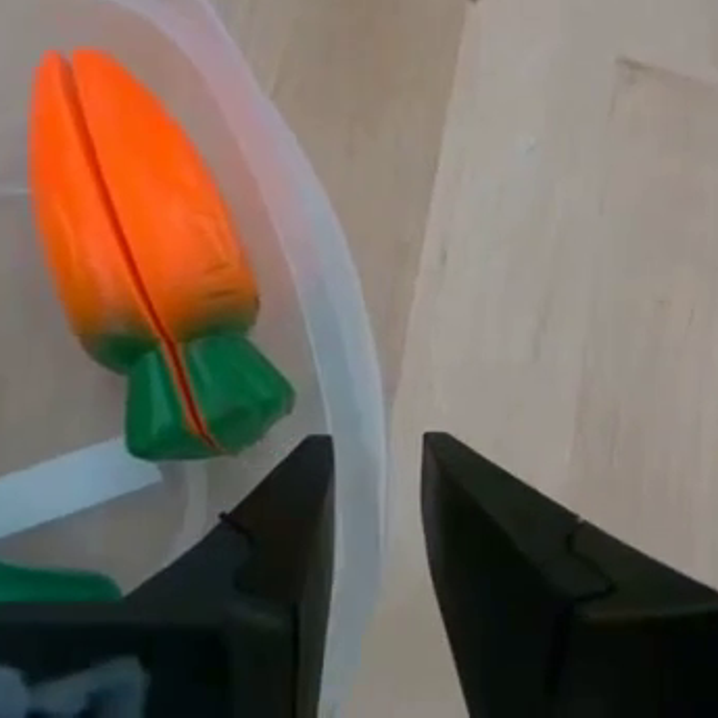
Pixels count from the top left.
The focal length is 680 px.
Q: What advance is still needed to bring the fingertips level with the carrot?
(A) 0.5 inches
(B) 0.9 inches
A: (B) 0.9 inches
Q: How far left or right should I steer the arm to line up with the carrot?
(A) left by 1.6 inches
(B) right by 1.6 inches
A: (A) left by 1.6 inches
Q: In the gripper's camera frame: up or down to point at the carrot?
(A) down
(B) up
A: (B) up
